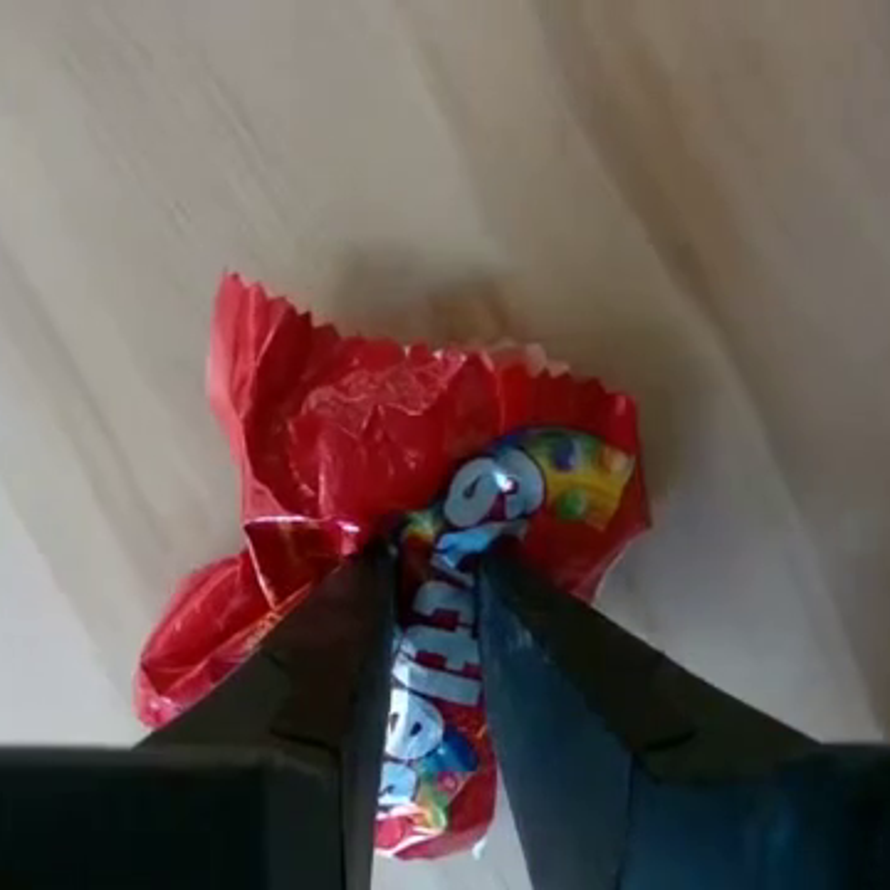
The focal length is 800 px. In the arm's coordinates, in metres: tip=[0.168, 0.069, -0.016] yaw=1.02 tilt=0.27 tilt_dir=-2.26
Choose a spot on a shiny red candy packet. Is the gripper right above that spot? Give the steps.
Shiny red candy packet: pixel (443, 448)
Spot straight below the gripper: (447, 591)
Gap right in the image ≈ 0.000 m
Gap up in the image ≈ 0.022 m
Image right, in the arm's axes = (cos(yaw), sin(yaw)) = (cos(1.02), sin(1.02)) = (0.523, 0.852)
Image up, in the arm's axes = (-sin(yaw), cos(yaw)) = (-0.852, 0.523)
Move = gap right × image right + gap up × image up = 0.000 × (0.523, 0.852) + 0.022 × (-0.852, 0.523) = (-0.019, 0.012) m
Goal = tip + move = (0.168, 0.069) + (-0.019, 0.012) = (0.149, 0.081) m
Distance to move = √((-0.019)² + 0.012²) = 0.022 m
Lined up (within 0.02 m)? 0.022 ≥ 0.02, so no
